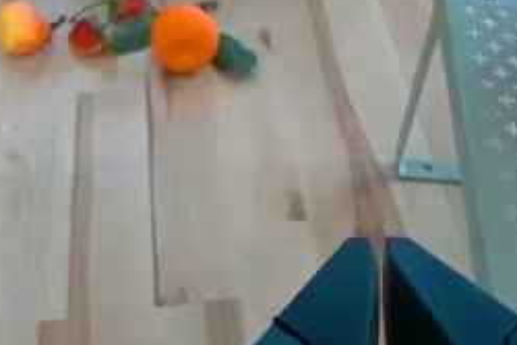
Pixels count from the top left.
How far is the orange fruit at (183, 32) from where the picture was taken? 42.5cm, roughly.
teleop here, will the orange fruit at (183, 32) fit between the pads at 6.1cm open? yes
